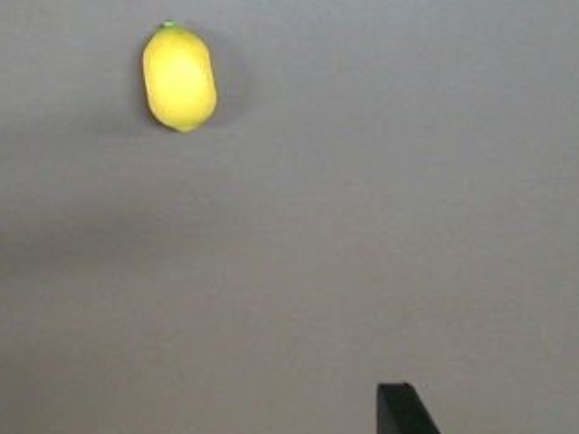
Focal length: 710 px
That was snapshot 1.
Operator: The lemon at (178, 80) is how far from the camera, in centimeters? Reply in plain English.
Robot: Its depth is about 56.3 centimetres.
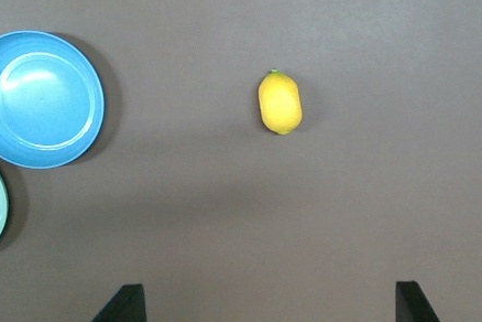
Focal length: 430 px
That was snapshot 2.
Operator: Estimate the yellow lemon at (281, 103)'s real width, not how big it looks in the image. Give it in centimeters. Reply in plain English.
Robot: Somewhere near 5.7 centimetres.
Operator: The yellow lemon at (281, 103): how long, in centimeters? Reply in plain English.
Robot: That's around 9.3 centimetres.
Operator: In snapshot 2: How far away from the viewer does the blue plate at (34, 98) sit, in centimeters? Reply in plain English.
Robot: About 62.0 centimetres from the camera.
